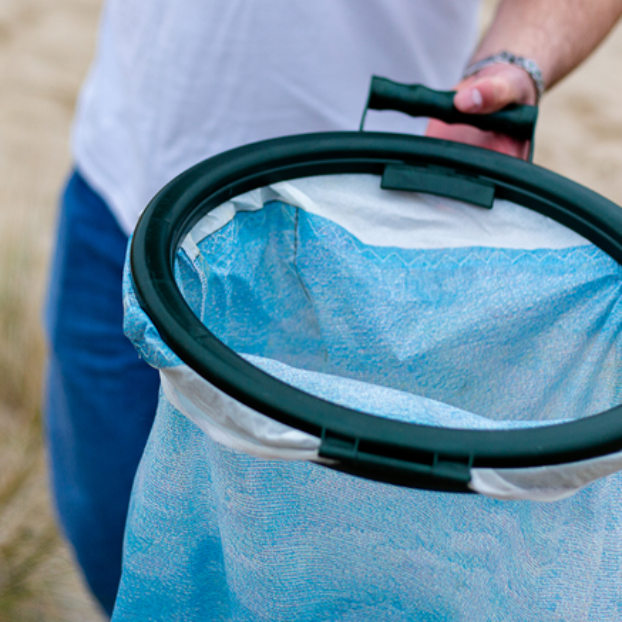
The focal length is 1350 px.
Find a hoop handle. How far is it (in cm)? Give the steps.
Position in the image: (446, 108)
Opposite edges: (369, 93), (534, 125)
Size in the image = sqrt((534 - 369)^2 + (125 - 93)^2) = 168 px
Physical size ≈ 13.2 cm
Depth = focal length * physical size / size in the image = 1350 * 13.2 / 168 = 106.1 cm
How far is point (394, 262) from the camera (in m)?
1.07
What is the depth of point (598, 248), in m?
1.02
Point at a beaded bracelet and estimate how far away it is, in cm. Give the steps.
Position in the image: (510, 60)
Opposite edges: (474, 61), (541, 74)
Size in the image = sqrt((541 - 474)^2 + (74 - 61)^2) = 68 px
Physical size ≈ 5.7 cm
Depth = focal length * physical size / size in the image = 1350 * 5.7 / 68 = 113.2 cm
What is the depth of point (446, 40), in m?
1.33
